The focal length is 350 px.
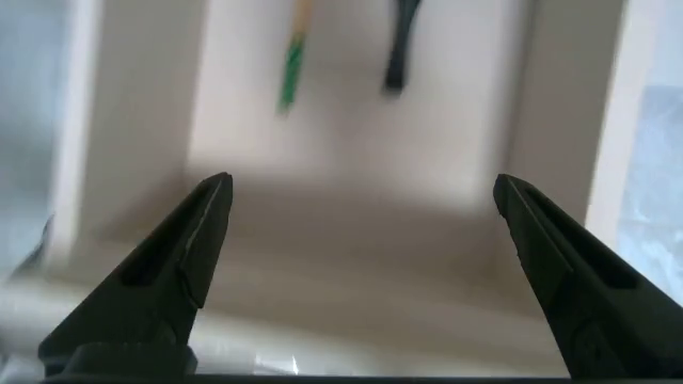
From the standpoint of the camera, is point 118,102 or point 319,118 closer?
point 118,102

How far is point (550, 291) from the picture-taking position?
0.10 meters

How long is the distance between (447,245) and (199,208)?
1.041ft

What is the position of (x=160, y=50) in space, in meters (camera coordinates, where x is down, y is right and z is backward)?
(-0.124, -0.158, -0.302)

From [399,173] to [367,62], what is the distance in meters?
0.12

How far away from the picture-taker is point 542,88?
0.32 meters

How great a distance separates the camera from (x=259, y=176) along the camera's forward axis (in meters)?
0.38

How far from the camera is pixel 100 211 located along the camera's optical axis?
261 mm

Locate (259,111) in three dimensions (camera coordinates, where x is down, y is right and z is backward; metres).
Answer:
(-0.087, -0.087, -0.374)

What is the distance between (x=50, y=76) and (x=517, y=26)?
493 millimetres

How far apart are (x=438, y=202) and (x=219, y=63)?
27.6cm

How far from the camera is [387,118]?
1.204ft

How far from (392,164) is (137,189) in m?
0.24

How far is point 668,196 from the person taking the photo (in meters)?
0.34

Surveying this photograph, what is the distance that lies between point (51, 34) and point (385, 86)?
1.181ft

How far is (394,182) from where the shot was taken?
37.1 centimetres

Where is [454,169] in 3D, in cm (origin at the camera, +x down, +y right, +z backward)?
(-2.4, 11.9, -36.7)

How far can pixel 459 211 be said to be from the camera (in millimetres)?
370

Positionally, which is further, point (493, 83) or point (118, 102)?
point (493, 83)

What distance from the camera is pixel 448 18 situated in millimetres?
357

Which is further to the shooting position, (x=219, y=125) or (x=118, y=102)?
(x=219, y=125)
